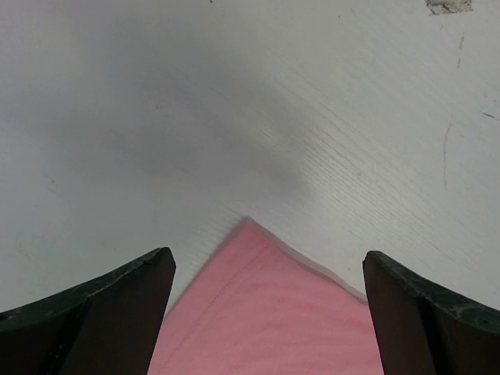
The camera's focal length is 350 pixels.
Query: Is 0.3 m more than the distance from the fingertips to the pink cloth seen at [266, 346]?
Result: Yes.
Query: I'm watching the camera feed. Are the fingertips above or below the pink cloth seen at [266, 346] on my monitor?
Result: Above.
